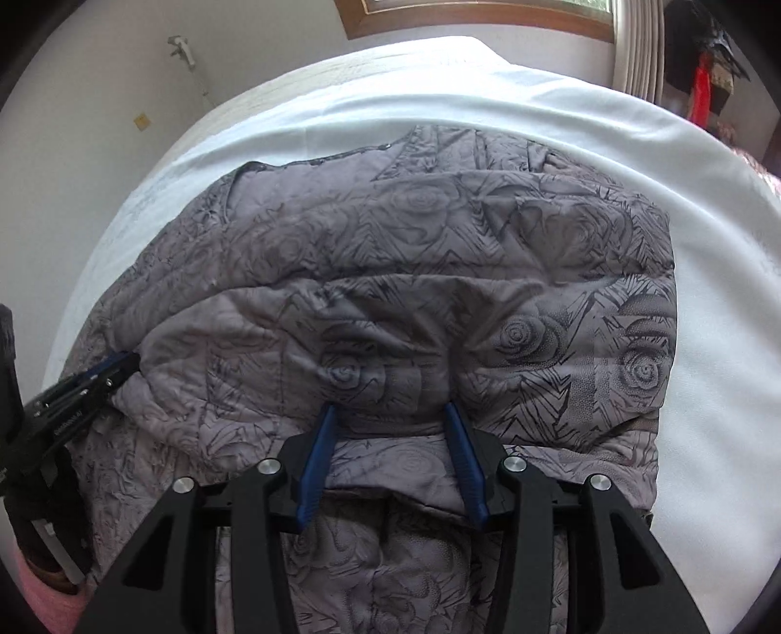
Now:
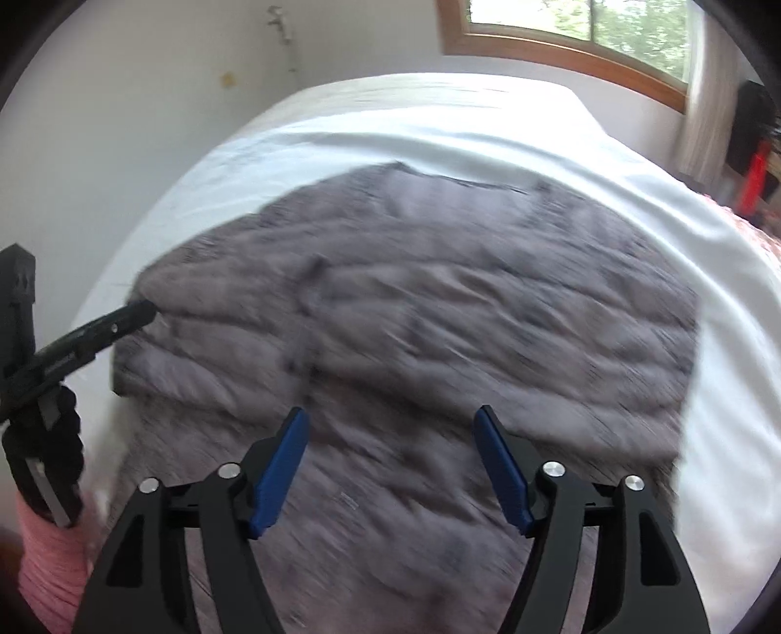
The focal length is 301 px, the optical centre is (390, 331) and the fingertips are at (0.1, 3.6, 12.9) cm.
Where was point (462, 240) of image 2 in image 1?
[250, 245]
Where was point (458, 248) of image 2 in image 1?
[243, 261]
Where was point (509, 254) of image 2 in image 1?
[301, 246]
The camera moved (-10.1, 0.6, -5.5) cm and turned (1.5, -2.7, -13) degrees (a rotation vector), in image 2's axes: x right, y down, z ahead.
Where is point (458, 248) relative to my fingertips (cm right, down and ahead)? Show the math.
Same point in image 1: (243, 261)
Lens distortion: large, but it mostly cancels out here
Without the rotation = (243, 261) rotated by (-1.5, 2.7, 13) degrees = (279, 242)
Parallax in x = 279 - 458 = -179 px
Pixels from centre = 279 - 390 = -111 px
Depth = (focal length * move right - pixels from centre * move ahead) / parallax = (301 * (-10.1) - (-111) * (-5.5)) / (-179) = (-3040.1 - 610.5) / (-179) = -3650.6 / (-179) = 20.4 cm
Right of the camera: about 4.8 cm
Down from the camera: about -5.8 cm
Offset = (right, down, depth) - fingertips = (4.8, -5.8, 20.4) - (0.1, 3.6, 12.9) = (4.7, -9.4, 7.5) cm
Would the fingertips close on that exact spot? no
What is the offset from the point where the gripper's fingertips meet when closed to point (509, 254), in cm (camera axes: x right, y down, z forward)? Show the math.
Same point in image 1: (301, 246)
Lens distortion: small
Without the rotation = (301, 246) rotated by (-1.5, 2.7, 13) degrees = (337, 239)
Parallax in x = 337 - 509 = -172 px
Pixels from centre = 337 - 390 = -53 px
Depth = (focal length * move right - pixels from centre * move ahead) / parallax = (301 * (-10.1) - (-53) * (-5.5)) / (-172) = (-3040.1 - 291.5) / (-172) = -3331.6 / (-172) = 19.4 cm
Right of the camera: about 8.3 cm
Down from the camera: about -5.3 cm
Offset = (right, down, depth) - fingertips = (8.3, -5.3, 19.4) - (0.1, 3.6, 12.9) = (8.2, -8.9, 6.5) cm
Would the fingertips close on that exact spot? no
